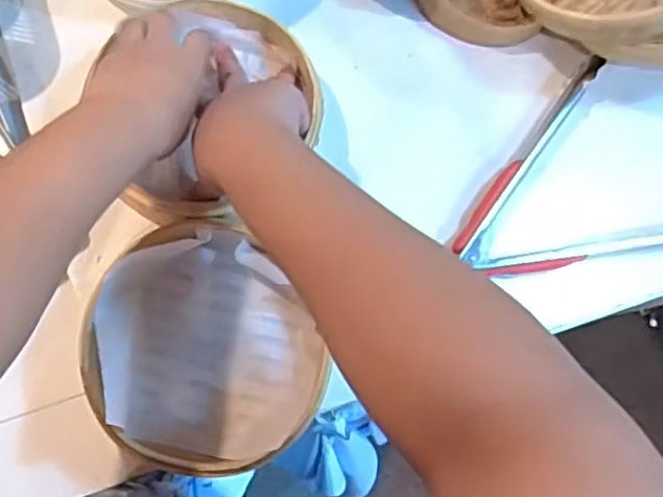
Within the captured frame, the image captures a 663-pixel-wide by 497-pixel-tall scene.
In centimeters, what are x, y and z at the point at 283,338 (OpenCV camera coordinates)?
(-4.1, 7.4, 54.5)

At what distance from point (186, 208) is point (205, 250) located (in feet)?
0.128

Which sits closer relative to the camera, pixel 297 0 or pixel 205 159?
pixel 205 159

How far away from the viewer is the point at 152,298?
1.776 ft

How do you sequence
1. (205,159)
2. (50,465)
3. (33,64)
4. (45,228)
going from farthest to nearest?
1. (33,64)
2. (50,465)
3. (205,159)
4. (45,228)

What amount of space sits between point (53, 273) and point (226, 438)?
207 mm

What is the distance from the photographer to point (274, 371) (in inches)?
21.00

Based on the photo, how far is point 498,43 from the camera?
66.2cm

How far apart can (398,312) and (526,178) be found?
0.324 m

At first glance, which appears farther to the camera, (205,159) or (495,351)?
(205,159)

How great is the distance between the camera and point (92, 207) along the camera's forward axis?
0.404 m

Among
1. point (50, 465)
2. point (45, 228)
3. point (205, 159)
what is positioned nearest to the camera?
point (45, 228)

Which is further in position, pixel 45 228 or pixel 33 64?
pixel 33 64

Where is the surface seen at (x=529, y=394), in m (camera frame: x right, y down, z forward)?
(0.088, 0.067, 0.320)

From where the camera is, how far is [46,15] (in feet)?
2.022

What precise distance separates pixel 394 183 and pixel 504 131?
0.108m

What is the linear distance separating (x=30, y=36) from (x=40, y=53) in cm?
2.2

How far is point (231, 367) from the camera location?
0.535 m

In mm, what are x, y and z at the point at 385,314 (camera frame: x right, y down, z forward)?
(28, 36, 372)

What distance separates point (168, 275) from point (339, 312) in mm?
207

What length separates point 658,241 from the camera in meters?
0.641

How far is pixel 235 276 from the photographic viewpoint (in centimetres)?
56.3

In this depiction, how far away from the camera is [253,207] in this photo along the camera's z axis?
42.7 centimetres
